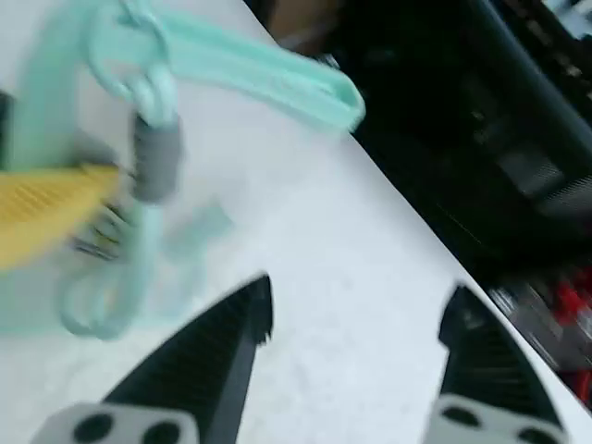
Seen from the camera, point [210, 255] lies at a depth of thirty-eight centimetres.
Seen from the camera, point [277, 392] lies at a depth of thirty-five centimetres.
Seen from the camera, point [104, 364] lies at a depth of twenty-nine centimetres.
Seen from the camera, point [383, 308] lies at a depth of forty-five centimetres.
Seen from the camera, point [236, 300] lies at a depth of twelve centimetres.
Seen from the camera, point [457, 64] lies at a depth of fifty-one centimetres.
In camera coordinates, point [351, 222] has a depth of forty-nine centimetres.
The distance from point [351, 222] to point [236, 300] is thirty-eight centimetres.
